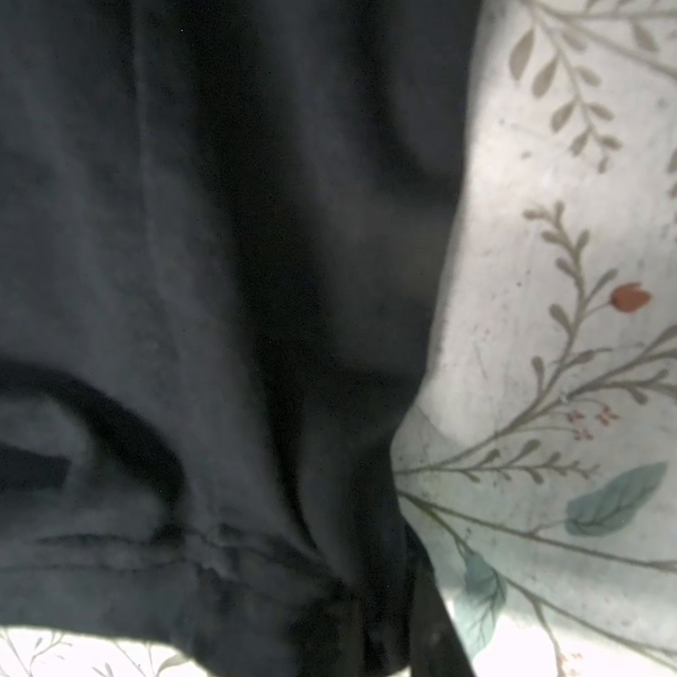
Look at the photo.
Robot, how far are your fingertips from the black cloth at column 119, row 175? Answer in inches. -> 3.5 inches
